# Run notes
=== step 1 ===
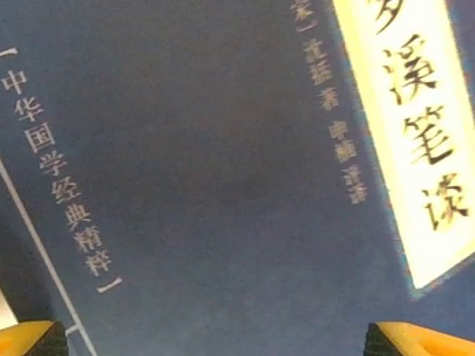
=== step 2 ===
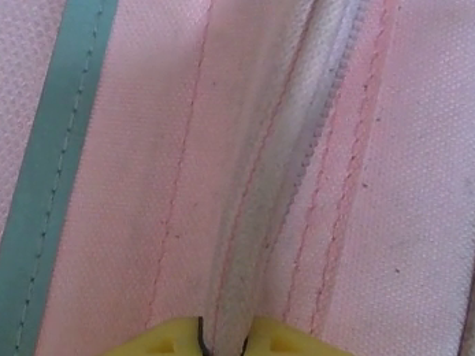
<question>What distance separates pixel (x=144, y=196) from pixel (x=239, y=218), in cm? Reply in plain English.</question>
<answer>A straight line from pixel (x=144, y=196) to pixel (x=239, y=218) would be 2.4 centimeters long.</answer>
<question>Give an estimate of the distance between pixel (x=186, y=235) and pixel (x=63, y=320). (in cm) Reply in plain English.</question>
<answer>Pixel (x=63, y=320) lies at a distance from pixel (x=186, y=235) of about 2.8 centimeters.</answer>
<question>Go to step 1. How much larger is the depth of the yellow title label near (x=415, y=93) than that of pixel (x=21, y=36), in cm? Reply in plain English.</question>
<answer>The yellow title label near (x=415, y=93) is more remote from the camera than pixel (x=21, y=36) by 4.2 centimeters.</answer>
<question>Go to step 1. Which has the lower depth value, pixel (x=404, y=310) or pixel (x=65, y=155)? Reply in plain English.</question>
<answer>Out of pixel (x=404, y=310) and pixel (x=65, y=155), closest to the camera is pixel (x=65, y=155).</answer>
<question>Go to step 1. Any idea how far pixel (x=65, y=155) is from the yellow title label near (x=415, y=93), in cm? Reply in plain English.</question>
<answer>The yellow title label near (x=415, y=93) lies at a distance from pixel (x=65, y=155) of about 8.5 centimeters.</answer>
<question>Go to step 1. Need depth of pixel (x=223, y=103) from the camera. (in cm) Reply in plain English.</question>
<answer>The range from the camera to pixel (x=223, y=103) is 11.1 centimeters.</answer>
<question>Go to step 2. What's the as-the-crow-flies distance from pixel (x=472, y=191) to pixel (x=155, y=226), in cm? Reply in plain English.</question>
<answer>Measured point to point, pixel (x=472, y=191) and pixel (x=155, y=226) are 5.9 centimeters apart.</answer>
